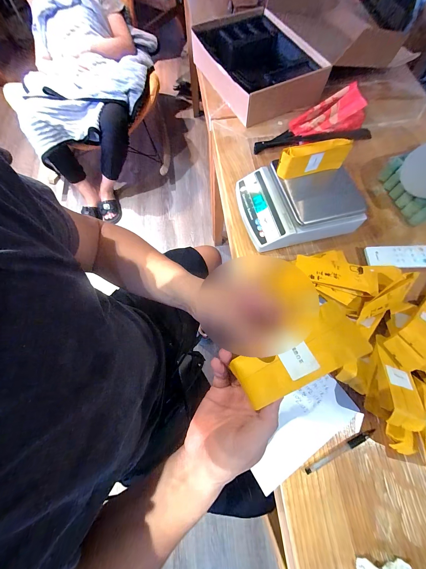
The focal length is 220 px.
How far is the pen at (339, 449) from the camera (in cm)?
37.0
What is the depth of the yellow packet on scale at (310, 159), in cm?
45.9
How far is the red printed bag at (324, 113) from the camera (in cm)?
59.0
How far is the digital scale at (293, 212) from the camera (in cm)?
49.8
